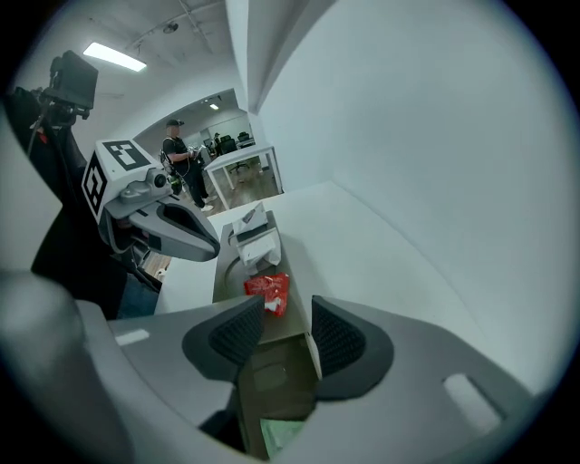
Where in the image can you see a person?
(175, 150)

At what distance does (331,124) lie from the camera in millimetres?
382

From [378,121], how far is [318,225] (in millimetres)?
278

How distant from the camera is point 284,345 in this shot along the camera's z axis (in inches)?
6.17

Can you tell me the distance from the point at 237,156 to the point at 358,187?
1.76 metres

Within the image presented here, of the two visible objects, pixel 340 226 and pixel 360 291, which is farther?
pixel 340 226

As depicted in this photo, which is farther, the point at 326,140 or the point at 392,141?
the point at 326,140

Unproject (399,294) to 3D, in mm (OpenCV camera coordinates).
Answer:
(183, 107, 177)

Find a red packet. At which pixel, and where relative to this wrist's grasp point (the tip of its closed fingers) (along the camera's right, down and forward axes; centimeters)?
(268, 292), offset (-1.6, 2.0, 4.4)

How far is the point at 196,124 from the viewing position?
371.5 cm

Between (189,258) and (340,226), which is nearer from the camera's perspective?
(189,258)

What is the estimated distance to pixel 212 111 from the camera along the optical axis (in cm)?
359.5

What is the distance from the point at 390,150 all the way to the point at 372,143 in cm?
5.4

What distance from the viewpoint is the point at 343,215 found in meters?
0.34

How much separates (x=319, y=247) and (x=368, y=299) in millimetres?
137

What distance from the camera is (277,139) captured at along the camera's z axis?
1.26m

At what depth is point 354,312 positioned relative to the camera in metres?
0.07

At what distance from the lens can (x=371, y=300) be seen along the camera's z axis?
184 mm

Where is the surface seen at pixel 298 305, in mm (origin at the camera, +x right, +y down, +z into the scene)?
(12, 87, 143)
